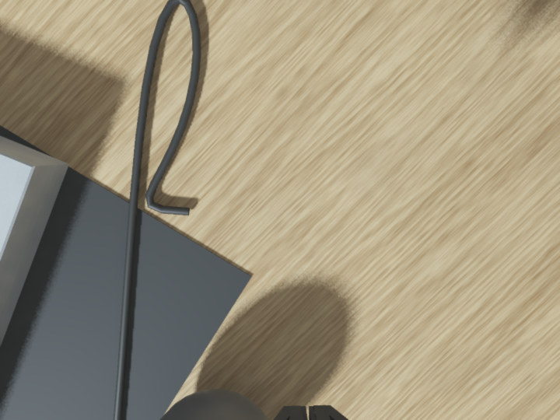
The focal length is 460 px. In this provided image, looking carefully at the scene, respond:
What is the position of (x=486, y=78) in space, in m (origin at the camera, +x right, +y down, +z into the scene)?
(0.103, -0.065, 0.230)

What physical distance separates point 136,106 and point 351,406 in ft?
0.626

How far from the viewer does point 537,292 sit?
24.5cm

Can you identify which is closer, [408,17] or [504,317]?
[408,17]

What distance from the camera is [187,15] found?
8.69 inches

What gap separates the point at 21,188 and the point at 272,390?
0.513ft

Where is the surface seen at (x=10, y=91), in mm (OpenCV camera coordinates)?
(-129, -57, 221)

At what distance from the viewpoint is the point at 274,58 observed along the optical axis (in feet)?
0.738

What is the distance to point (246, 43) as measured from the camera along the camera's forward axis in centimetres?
22.3

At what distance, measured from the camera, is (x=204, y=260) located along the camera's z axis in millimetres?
234

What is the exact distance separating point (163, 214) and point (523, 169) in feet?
0.603

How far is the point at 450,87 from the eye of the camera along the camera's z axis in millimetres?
230

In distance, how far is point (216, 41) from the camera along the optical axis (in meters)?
0.223

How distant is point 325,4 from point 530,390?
0.230 meters

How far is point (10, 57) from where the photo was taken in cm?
22.0

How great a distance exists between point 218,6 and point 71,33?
70 millimetres

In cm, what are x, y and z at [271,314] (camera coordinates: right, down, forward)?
(-0.4, 5.4, 24.1)

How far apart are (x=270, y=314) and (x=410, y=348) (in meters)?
0.077

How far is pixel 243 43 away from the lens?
0.223 metres
